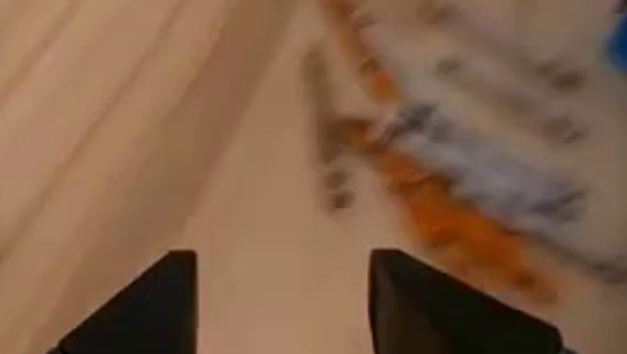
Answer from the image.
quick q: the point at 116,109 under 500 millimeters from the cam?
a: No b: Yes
b
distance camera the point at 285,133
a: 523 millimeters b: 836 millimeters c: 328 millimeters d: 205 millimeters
c
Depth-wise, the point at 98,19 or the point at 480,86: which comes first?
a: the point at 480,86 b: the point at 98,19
b
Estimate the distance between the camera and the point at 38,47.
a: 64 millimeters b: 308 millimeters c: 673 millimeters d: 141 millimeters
b
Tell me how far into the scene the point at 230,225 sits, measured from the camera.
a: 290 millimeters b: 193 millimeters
a
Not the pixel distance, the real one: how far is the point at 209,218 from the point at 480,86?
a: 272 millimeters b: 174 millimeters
b
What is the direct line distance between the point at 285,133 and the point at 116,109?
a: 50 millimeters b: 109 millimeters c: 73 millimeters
c
